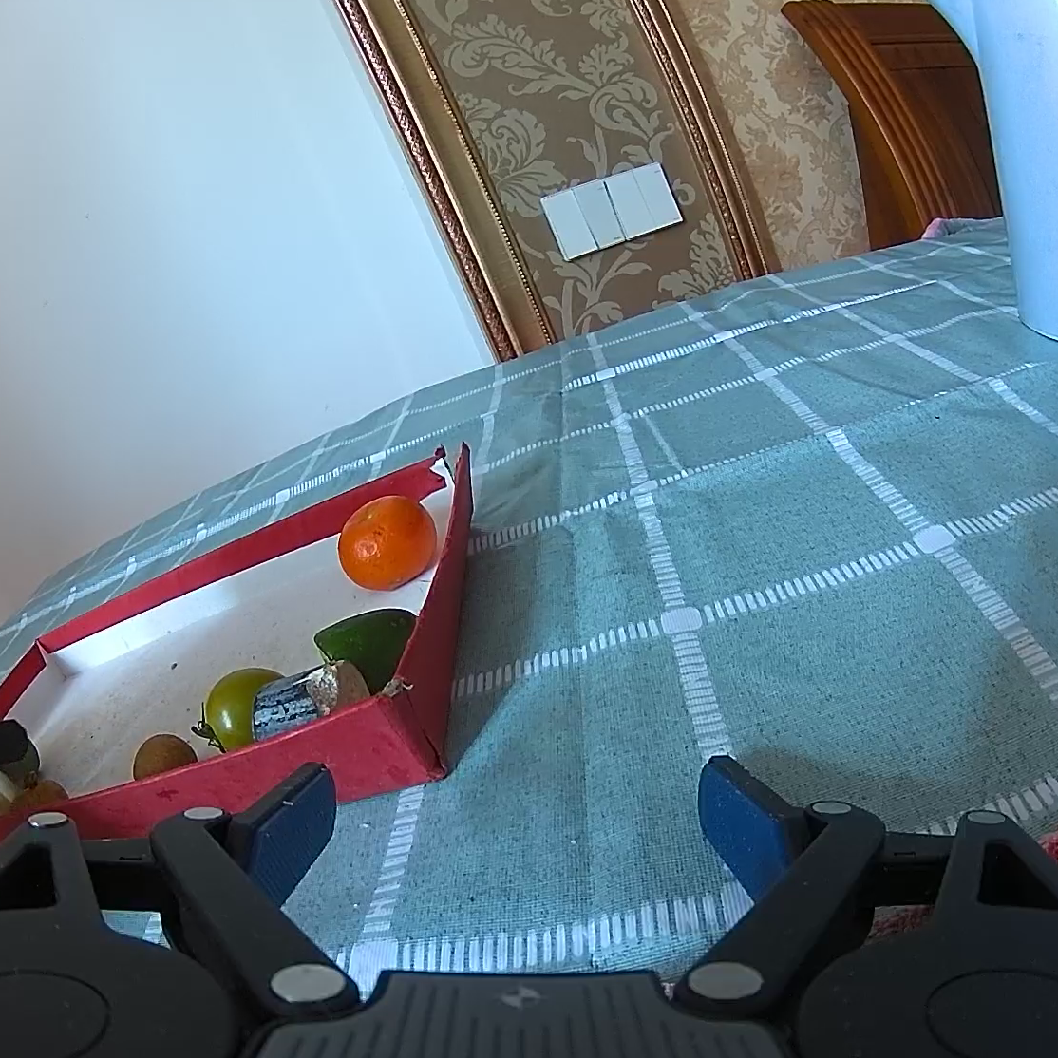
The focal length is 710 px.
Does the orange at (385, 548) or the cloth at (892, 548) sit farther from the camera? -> The orange, I'd say.
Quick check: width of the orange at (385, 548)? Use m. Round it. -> I'd put it at 0.05 meters.
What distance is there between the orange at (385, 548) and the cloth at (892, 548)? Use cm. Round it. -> Around 21 centimeters.
